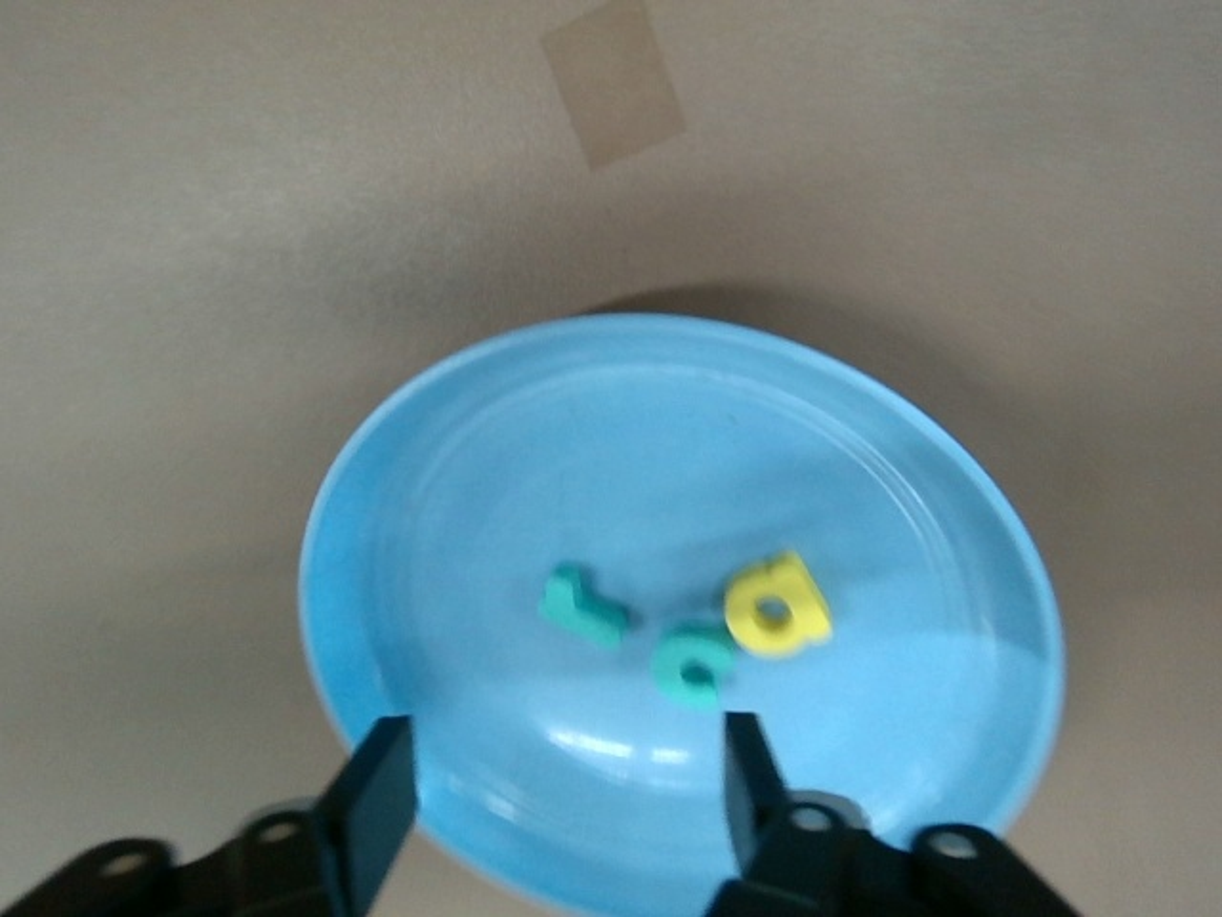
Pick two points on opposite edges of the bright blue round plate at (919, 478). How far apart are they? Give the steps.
Physical size ~ 19.0 cm
Opposite edges: (324, 701), (1012, 511)
Size in the image = sqrt((1012 - 324)**2 + (701 - 511)**2) = 714 px
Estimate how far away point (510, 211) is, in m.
0.175
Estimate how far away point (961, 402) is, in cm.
17.4
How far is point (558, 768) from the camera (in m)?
0.237
